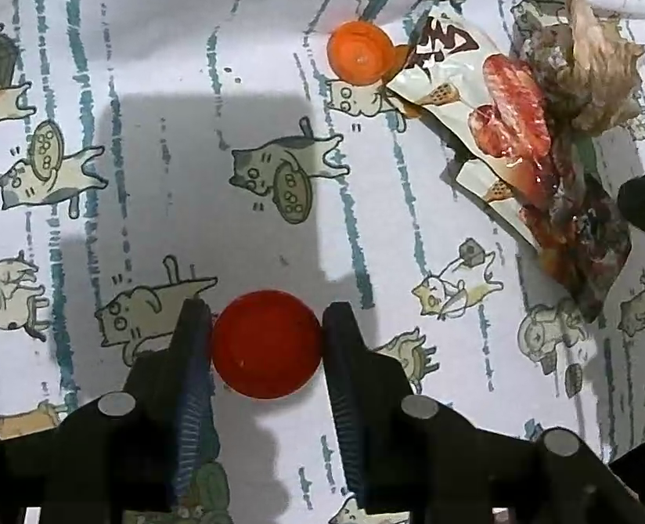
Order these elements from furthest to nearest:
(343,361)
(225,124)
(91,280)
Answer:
1. (225,124)
2. (91,280)
3. (343,361)

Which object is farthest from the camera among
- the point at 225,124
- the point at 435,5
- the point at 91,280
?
the point at 435,5

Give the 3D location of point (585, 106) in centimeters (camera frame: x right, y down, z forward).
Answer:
(13.5, -7.2, 20.8)

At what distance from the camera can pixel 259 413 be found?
19.2 centimetres

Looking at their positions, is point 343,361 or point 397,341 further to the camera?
point 397,341

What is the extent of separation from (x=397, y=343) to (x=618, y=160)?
0.183 metres

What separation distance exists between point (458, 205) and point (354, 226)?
0.177ft

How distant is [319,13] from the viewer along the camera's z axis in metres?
0.194

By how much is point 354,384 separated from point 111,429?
47 millimetres

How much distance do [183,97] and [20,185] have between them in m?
0.084

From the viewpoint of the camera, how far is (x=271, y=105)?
8.18 inches

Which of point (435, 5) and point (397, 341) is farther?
point (435, 5)

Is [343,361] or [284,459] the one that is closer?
[343,361]

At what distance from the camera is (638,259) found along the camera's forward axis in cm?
24.6

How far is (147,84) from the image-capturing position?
0.195m

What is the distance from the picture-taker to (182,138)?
7.75 inches

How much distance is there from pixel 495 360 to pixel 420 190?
3.49 inches

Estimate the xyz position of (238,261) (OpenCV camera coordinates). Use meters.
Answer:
(-0.035, 0.000, 0.197)

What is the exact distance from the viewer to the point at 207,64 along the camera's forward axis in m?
0.201

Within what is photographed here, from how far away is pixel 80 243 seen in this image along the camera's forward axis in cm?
18.2

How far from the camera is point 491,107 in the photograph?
0.683 feet

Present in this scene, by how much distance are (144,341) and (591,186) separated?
221 mm

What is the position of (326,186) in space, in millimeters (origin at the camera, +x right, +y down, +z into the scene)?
(2, -33, 209)
